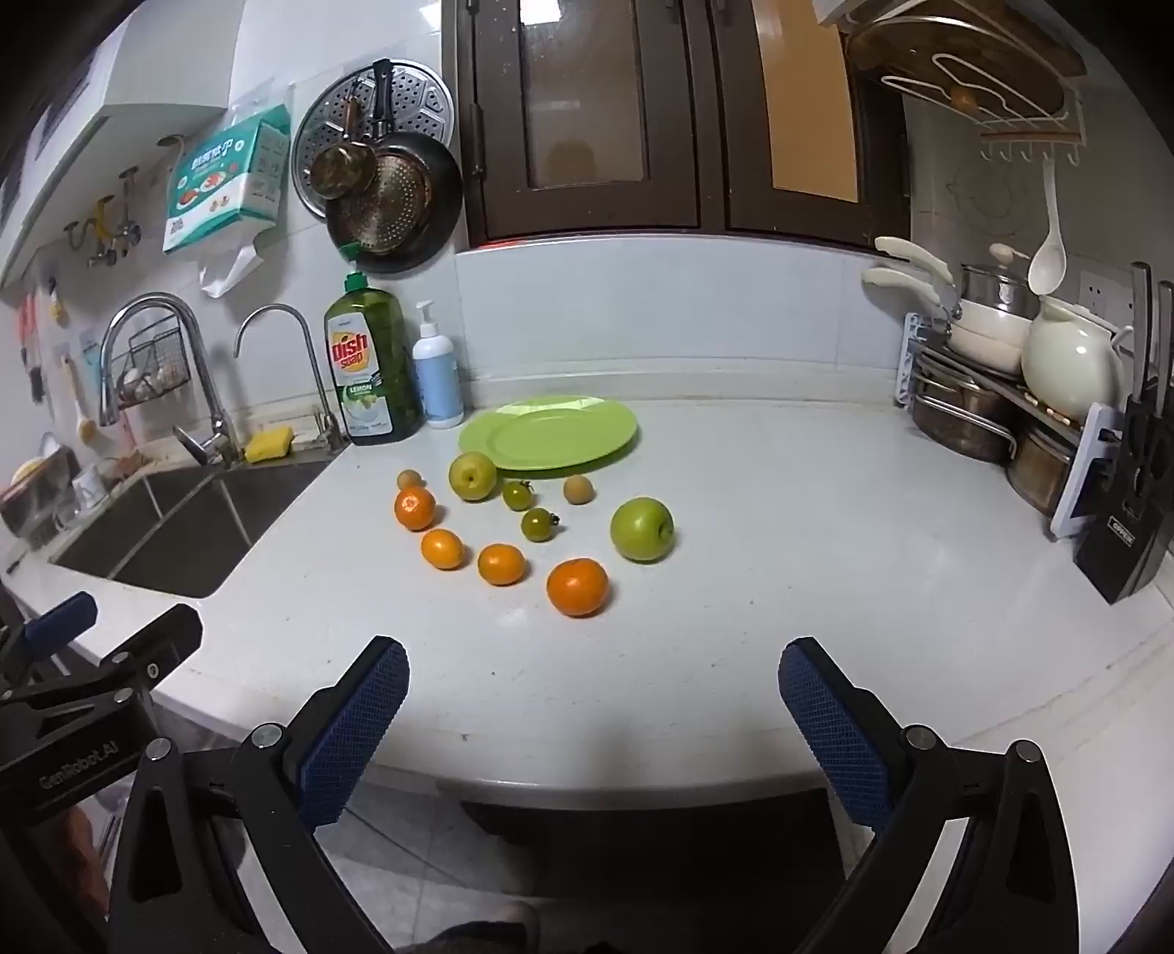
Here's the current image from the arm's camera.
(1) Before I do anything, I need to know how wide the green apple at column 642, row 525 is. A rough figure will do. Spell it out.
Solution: fifty millimetres
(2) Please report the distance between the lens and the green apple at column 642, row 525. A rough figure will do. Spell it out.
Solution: three hundred thirty-eight millimetres
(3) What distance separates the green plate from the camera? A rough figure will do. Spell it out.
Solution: five hundred eighty-five millimetres
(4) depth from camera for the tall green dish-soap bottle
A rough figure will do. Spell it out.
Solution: five hundred thirty-two millimetres
